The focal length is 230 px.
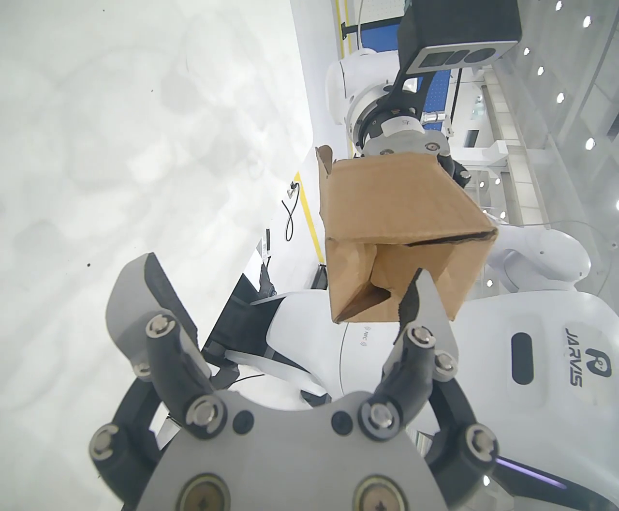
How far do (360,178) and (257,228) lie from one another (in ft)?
1.120

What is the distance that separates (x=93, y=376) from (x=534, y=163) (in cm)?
640.5

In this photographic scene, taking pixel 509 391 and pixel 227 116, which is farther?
pixel 227 116

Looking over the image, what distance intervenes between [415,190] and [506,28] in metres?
0.108

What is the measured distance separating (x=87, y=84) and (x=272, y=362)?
56.1 centimetres

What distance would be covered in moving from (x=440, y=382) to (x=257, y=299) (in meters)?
0.875

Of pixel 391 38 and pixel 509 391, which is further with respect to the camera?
pixel 391 38

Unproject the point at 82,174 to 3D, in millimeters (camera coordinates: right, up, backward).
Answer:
(-190, 76, -195)

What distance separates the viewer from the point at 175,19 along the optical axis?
24.0cm

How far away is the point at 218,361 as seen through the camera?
0.812 metres

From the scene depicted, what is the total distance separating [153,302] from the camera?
78 mm

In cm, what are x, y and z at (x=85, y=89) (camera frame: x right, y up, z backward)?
(-18.3, 14.8, -18.3)

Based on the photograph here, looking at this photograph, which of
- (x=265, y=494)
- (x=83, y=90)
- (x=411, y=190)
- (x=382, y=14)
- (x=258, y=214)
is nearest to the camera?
(x=265, y=494)

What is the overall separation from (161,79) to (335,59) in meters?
2.778

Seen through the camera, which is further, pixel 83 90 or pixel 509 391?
pixel 509 391

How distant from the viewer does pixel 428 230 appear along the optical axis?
11.2 centimetres

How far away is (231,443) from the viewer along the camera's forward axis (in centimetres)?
5.2

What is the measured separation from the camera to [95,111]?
0.636 ft

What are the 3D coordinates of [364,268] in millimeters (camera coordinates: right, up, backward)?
(44, -6, -146)

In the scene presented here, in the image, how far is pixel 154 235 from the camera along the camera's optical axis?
0.884 ft

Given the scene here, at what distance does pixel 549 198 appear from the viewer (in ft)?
12.206

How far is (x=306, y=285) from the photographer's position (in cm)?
235.2

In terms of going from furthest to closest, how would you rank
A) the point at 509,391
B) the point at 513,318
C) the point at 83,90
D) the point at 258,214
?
the point at 258,214, the point at 513,318, the point at 509,391, the point at 83,90
